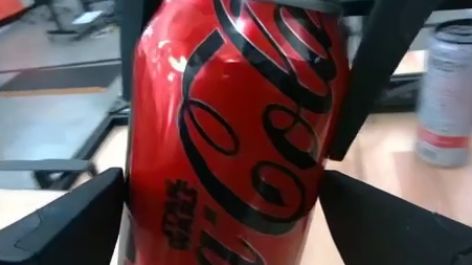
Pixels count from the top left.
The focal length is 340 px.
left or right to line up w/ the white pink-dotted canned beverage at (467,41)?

right

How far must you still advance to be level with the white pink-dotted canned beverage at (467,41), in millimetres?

226

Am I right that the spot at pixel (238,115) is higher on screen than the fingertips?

yes

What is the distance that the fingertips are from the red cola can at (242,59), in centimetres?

4.6

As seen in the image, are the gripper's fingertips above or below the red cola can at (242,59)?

below

